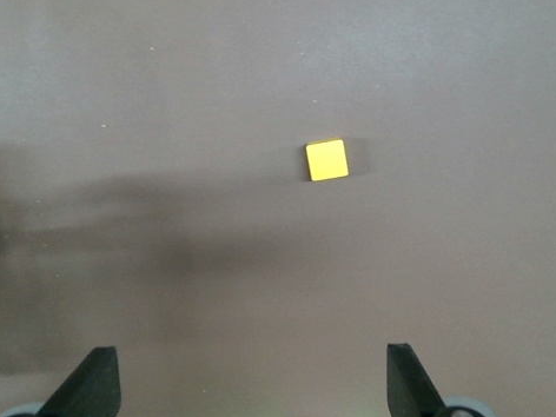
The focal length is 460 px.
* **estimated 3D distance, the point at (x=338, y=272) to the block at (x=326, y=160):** 0.180 m
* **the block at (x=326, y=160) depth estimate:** 0.623 m
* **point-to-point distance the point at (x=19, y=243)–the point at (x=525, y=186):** 0.777 m
